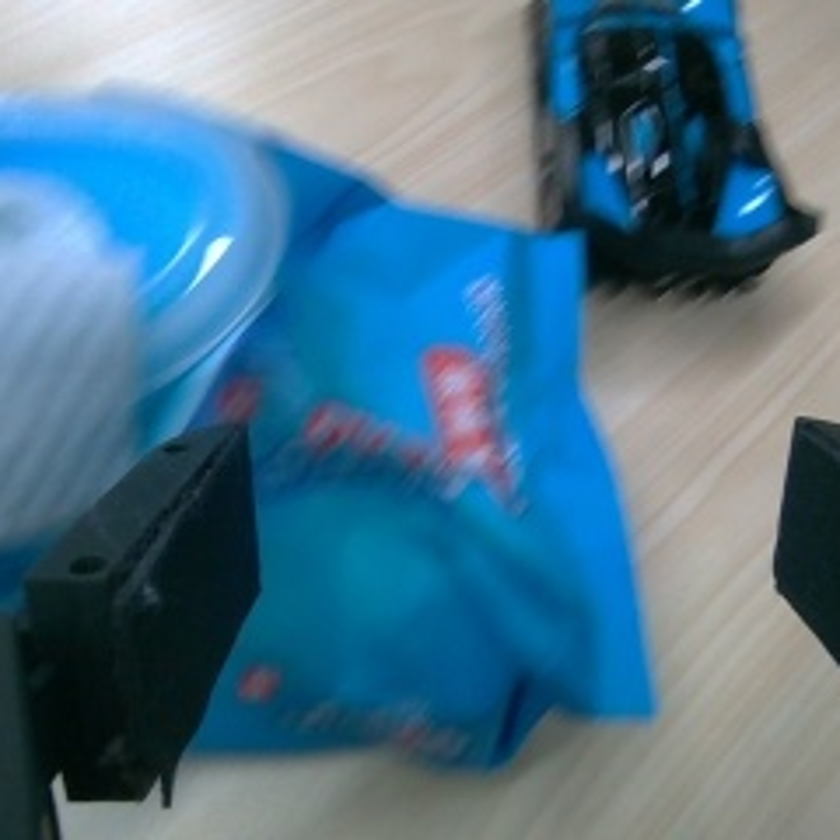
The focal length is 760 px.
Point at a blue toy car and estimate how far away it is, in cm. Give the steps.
Location: (663, 183)
Edge pixels: (540, 152), (761, 139)
Apparent size = √((761 − 540)² + (152 − 139)²) = 221 px
Physical size ≈ 6.2 cm
Depth = focal length × physical size / apparent size = 760 × 6.2 / 221 = 21.3 cm
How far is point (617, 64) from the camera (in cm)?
22.0
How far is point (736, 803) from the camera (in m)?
0.161
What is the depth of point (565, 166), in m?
0.206
